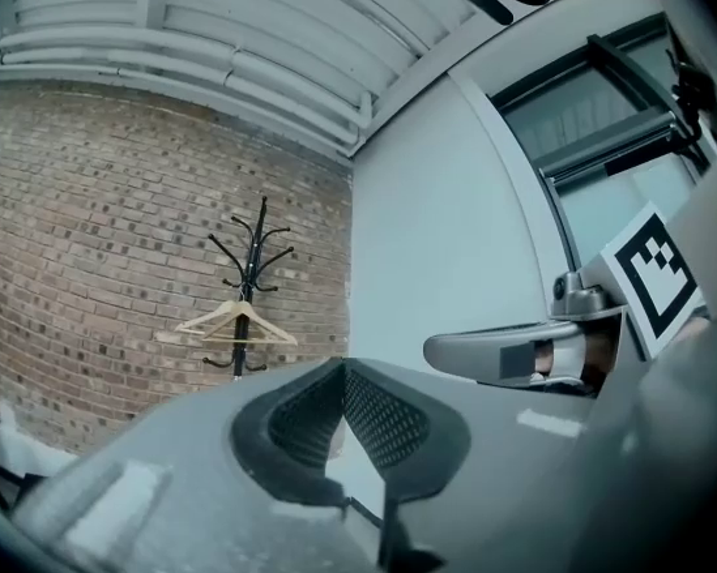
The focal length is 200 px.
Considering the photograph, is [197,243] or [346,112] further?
[346,112]

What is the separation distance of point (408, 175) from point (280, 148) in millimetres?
898

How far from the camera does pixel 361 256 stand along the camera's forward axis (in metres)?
1.29

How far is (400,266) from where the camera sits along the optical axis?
1.02 metres

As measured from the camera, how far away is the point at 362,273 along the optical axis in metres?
1.25

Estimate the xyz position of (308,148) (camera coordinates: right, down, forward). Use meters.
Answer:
(-0.365, -1.063, 1.261)

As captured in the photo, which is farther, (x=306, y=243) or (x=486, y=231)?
(x=306, y=243)

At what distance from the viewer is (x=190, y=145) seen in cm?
71.1

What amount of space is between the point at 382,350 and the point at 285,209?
0.99 metres

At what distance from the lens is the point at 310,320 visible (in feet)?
3.63

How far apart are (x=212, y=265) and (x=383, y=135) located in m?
1.49

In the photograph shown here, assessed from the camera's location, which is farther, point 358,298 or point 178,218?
point 358,298

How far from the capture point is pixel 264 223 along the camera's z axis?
993 millimetres

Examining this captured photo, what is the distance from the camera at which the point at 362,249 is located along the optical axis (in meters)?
1.29

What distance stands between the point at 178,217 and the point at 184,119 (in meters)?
0.70

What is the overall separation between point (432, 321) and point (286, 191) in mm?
1117

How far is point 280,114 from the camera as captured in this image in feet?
3.09

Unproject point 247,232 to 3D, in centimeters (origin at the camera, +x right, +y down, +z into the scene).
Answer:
(-59.2, -28.0, 92.5)

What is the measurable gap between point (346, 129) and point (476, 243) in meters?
1.12

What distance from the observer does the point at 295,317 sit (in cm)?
105.3

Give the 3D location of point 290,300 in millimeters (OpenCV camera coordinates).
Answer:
(-372, 84, 1046)
